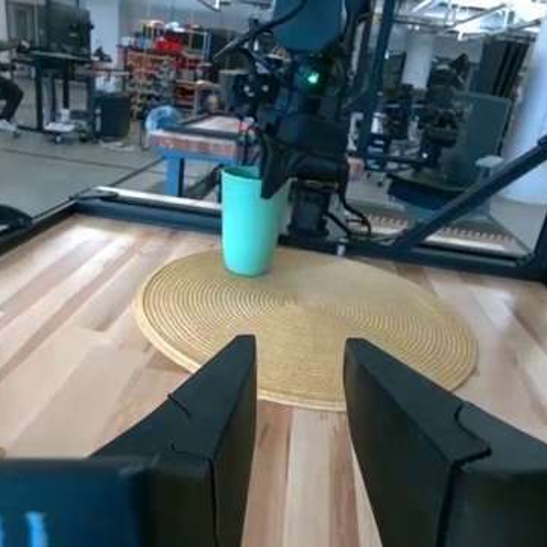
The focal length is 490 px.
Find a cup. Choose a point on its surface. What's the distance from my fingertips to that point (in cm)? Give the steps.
Where the fingertips would meet: pixel (310, 365), depth: about 11.0 cm
Cup: pixel (252, 215), depth: about 61.0 cm
Forward = object depth - fingertip depth = 61.0 - 11.0 = 50.0 cm
Right of the fingertips: about -2.4 cm
Down from the fingertips: about -9.8 cm
Distance = sqrt(forward^2 + right^2 + down^2) = sqrt(50.0^2 + (-2.4)^2 + (-9.8)^2) = 51.0 cm
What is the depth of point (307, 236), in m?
0.78
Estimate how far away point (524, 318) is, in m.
0.66
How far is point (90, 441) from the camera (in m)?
0.36
